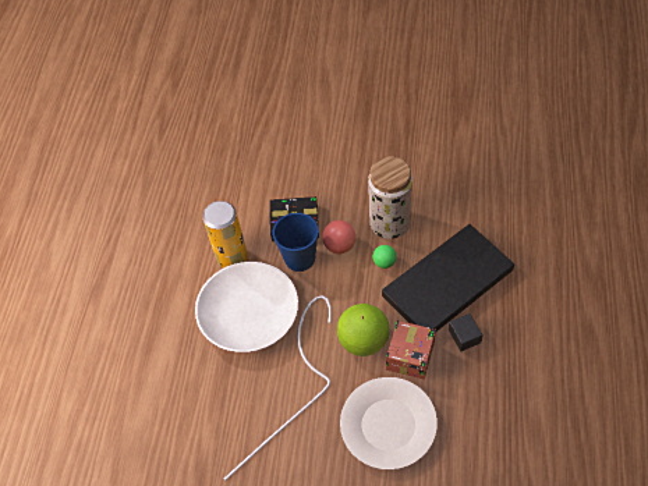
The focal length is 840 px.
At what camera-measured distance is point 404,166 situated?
1335 millimetres

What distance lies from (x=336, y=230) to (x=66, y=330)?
0.465 metres

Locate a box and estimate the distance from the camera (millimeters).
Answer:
[448,279], 1360 millimeters

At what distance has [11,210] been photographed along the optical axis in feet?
4.986

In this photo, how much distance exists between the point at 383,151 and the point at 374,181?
0.232 m

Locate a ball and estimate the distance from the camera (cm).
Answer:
[339, 237], 138.4 cm

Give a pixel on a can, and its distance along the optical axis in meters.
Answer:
(225, 233), 1.325 meters

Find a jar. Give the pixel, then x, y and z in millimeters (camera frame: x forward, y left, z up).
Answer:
(390, 197), at (1329, -107, 73)

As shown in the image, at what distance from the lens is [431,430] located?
1.231 meters

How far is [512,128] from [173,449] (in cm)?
83.2

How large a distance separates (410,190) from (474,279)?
181 millimetres

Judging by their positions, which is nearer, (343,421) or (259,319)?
(343,421)

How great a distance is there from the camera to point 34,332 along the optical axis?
1.385 meters

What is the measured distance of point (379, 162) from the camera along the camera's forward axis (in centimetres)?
134.3

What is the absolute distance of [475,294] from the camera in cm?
134.2

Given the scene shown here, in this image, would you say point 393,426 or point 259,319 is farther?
point 259,319

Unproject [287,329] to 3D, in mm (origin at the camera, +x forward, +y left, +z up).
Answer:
(1322, 56, -136)

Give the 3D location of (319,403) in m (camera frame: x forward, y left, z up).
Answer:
(1.283, 0.006, -0.246)

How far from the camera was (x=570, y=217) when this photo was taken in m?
1.437

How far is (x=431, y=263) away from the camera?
4.522 feet
